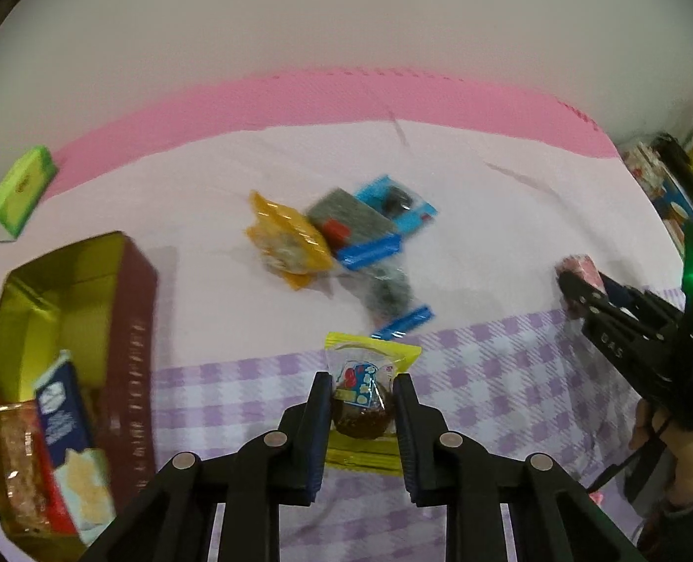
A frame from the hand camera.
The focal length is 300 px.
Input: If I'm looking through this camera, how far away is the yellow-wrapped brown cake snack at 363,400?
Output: 10.4 centimeters
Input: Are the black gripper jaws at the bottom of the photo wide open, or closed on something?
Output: closed on a packet
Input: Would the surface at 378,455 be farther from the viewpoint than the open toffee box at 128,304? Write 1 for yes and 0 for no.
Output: 0
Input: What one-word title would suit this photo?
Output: Snacks
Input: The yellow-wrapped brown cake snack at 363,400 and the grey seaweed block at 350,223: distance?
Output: 13.1 centimeters
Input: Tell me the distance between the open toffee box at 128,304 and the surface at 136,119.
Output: 36.3 centimeters
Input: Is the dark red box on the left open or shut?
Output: open
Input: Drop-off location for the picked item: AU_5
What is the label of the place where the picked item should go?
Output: AU_5
